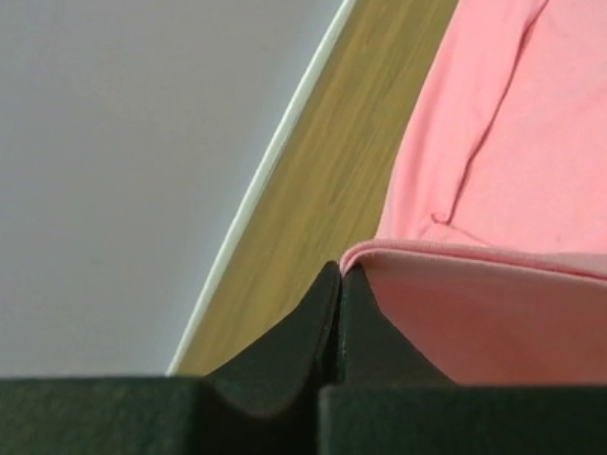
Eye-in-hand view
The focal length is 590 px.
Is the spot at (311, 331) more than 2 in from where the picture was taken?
Yes

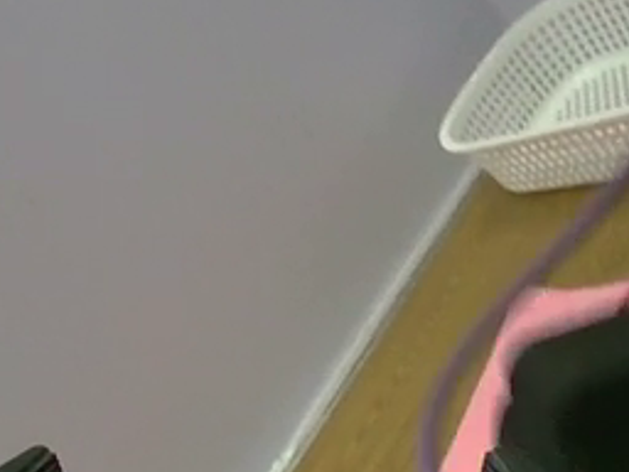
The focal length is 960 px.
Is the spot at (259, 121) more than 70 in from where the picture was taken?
No

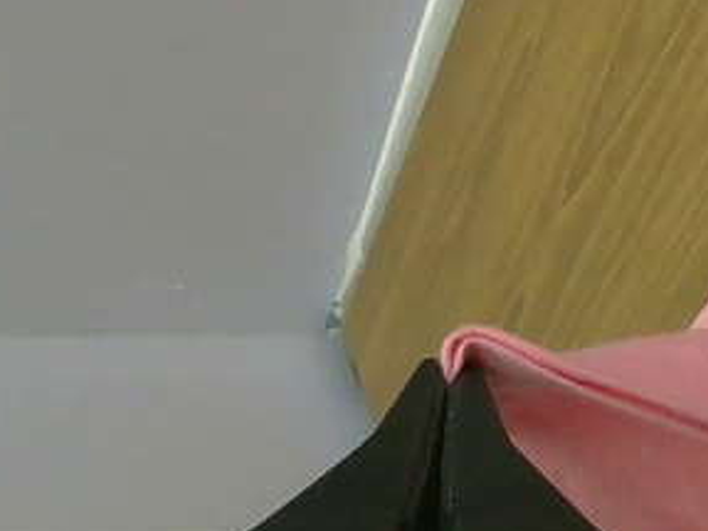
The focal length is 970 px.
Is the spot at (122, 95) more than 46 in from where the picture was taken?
No

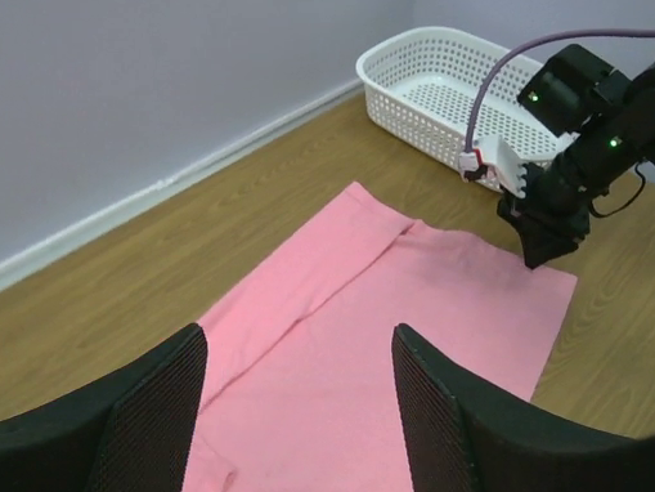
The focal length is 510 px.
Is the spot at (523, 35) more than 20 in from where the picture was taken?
Yes

